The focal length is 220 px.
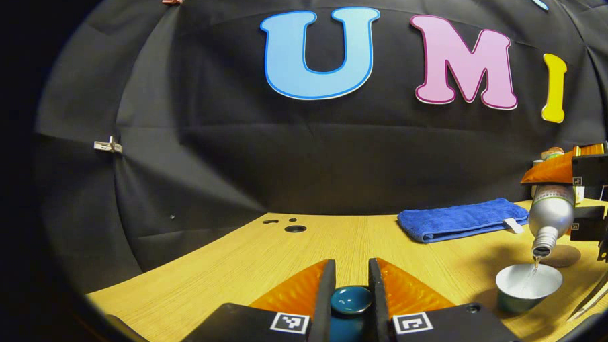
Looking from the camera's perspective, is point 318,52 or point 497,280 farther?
point 318,52

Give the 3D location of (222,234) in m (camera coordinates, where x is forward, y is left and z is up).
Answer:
(0.660, 0.280, -0.236)

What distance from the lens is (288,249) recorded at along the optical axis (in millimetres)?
417

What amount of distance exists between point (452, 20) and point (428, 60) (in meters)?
0.214

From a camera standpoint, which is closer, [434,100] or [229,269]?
[229,269]

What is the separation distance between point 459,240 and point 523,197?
49.4 centimetres

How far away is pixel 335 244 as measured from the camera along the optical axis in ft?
1.423

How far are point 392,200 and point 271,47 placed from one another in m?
0.627

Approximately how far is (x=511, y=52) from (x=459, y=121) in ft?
1.246

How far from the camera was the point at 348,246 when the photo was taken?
421 millimetres

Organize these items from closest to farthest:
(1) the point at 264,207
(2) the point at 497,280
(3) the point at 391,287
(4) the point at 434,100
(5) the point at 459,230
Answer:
(3) the point at 391,287 < (2) the point at 497,280 < (5) the point at 459,230 < (4) the point at 434,100 < (1) the point at 264,207

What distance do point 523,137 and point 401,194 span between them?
1.644 ft

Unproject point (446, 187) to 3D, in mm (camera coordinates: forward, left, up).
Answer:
(548, -427, -62)

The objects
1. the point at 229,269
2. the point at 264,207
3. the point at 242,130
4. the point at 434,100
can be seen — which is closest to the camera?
the point at 229,269

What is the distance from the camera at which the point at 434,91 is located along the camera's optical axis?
46.9 centimetres

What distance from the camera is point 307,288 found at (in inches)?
4.17

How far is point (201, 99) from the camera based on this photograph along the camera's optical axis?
596 millimetres

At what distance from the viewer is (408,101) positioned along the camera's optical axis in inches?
19.63

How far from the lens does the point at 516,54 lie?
33.4 cm

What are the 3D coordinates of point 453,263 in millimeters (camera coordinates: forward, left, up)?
(267, -240, -186)

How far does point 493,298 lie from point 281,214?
0.632 meters

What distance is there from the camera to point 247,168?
64.3 centimetres

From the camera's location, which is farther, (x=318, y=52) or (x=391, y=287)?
(x=318, y=52)
